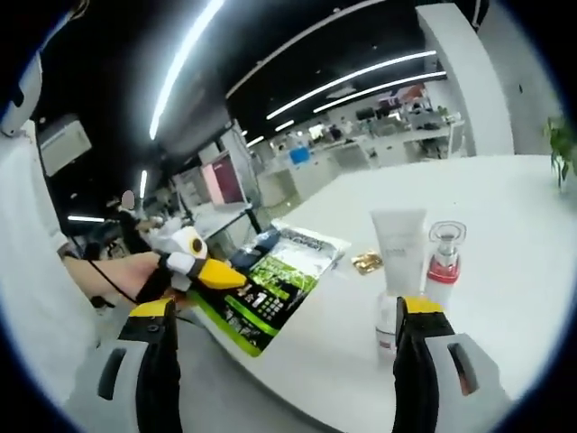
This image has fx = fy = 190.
How far away from the viewer does the red-collared pump bottle at (443, 262) sit? Answer: about 0.133 meters
Given 0.3 meters, is the white tube at (397, 253) nearer the camera than that? Return a boolean. Answer: true
Need to know if the point at (271, 187) is further from the camera than the flat green packet at (261, 293). Return a boolean. Answer: true
what depth is the point at (343, 62) at Answer: about 2.869 meters
Give the depth of the point at (399, 116) relative to the camera. Answer: about 3.171 meters
Tell me: the point at (210, 234) or the point at (336, 310), which is nearer the camera? Answer: the point at (336, 310)
Is the camera closer to the point at (291, 340) than to the point at (273, 379)? Return a boolean. Answer: false
how far apart the flat green packet at (261, 293) and the point at (399, 116) Answer: about 4.513 meters
